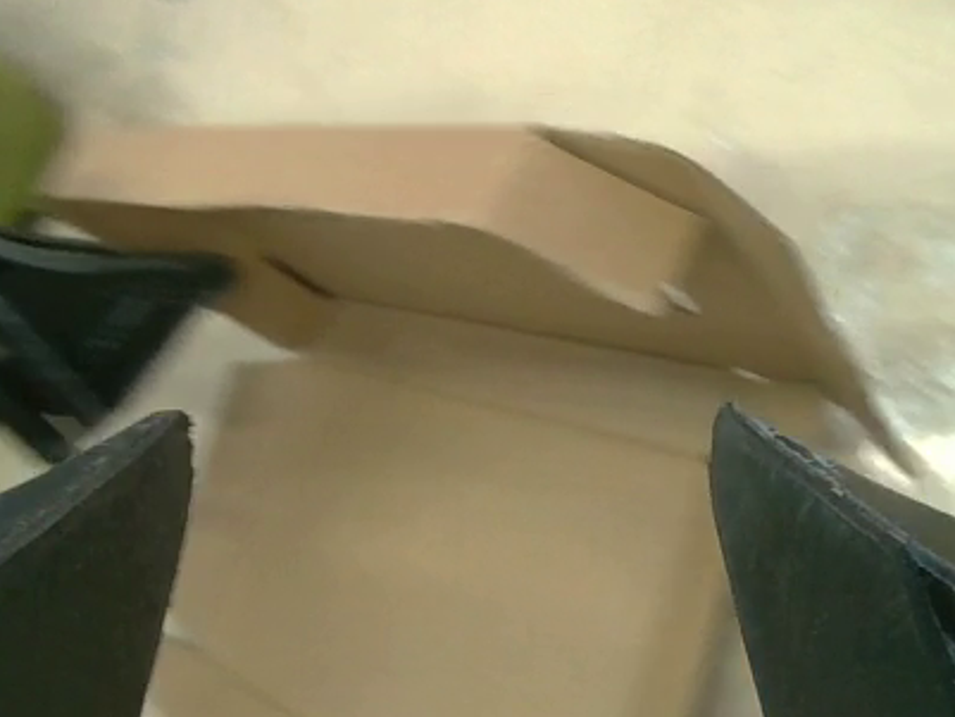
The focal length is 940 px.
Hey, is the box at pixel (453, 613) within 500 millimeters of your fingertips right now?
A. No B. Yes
B. Yes
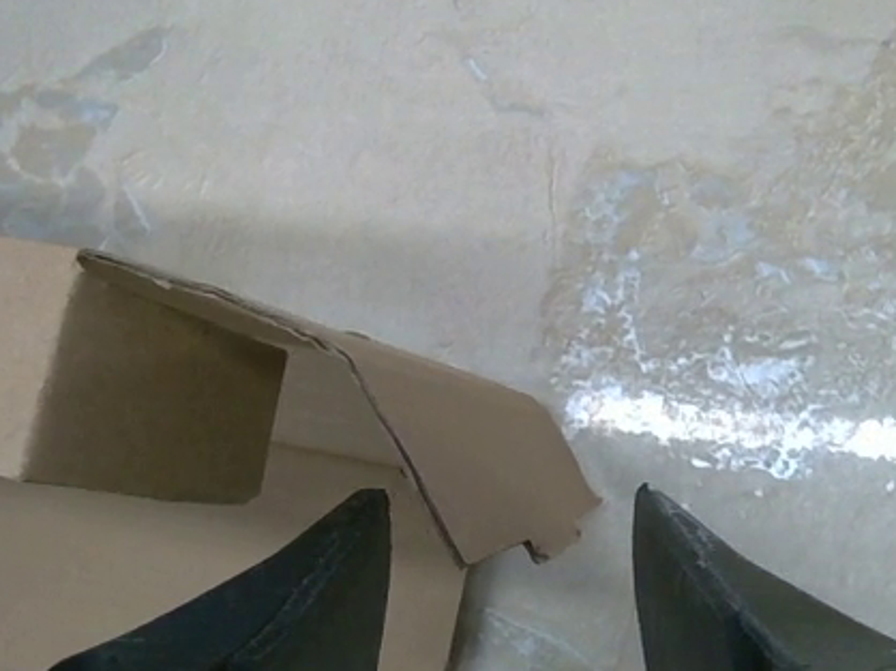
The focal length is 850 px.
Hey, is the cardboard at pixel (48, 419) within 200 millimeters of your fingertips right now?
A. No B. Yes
B. Yes
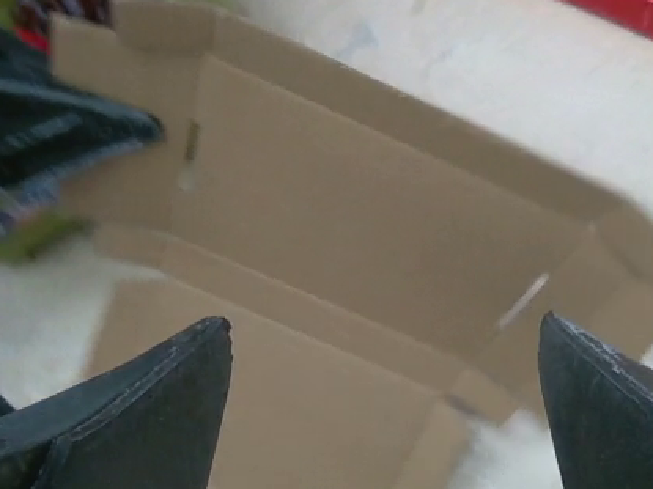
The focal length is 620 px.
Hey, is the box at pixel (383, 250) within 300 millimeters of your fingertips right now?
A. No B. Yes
B. Yes
